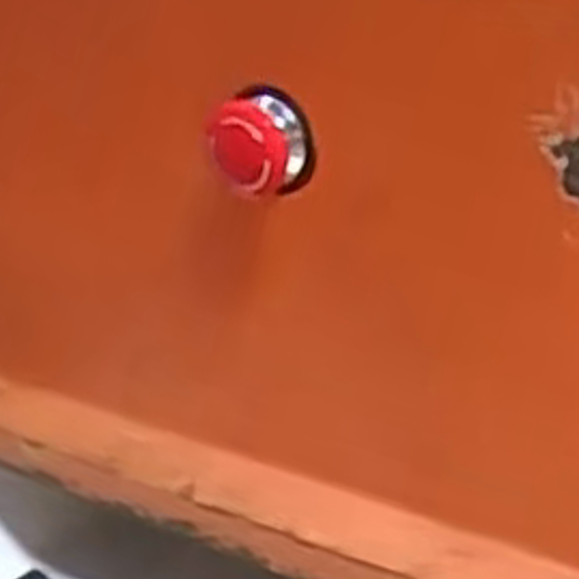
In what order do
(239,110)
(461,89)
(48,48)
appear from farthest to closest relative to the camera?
(48,48) → (239,110) → (461,89)

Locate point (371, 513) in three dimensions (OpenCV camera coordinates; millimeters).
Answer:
(34, 92, 611)

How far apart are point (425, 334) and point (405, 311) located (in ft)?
0.038

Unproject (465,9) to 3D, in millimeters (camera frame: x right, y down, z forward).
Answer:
(58, -91, 479)

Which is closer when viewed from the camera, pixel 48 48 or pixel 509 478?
pixel 509 478

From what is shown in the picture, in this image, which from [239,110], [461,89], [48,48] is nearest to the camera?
[461,89]

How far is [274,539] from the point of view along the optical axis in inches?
24.44

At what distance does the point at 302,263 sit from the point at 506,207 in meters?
0.111

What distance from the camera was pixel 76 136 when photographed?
65.6cm

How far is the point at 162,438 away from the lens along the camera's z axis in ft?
2.186

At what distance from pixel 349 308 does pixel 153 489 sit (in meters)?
0.137

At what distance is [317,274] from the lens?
591 mm

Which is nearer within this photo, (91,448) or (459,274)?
(459,274)

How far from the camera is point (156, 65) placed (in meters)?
0.597

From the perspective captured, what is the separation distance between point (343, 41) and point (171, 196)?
144 mm

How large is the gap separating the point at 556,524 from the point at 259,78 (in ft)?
0.659

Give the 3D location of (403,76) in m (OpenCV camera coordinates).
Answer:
(0.039, -0.073, 0.505)

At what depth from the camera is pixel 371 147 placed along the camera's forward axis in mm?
537

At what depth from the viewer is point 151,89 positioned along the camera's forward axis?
0.606 metres

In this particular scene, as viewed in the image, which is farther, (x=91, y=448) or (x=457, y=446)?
(x=91, y=448)

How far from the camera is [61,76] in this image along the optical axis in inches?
25.37

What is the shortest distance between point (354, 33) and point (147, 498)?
25.1cm

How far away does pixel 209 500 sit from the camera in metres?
0.645
